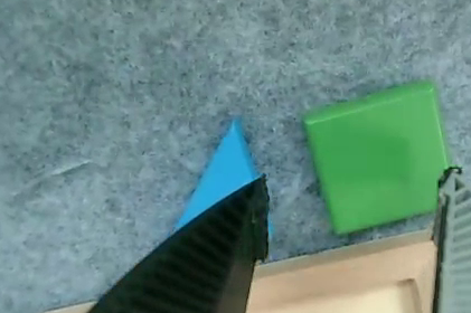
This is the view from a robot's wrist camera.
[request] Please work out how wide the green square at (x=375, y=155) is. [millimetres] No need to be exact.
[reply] 35 millimeters
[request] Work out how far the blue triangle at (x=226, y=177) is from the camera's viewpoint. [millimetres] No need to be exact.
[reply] 137 millimeters
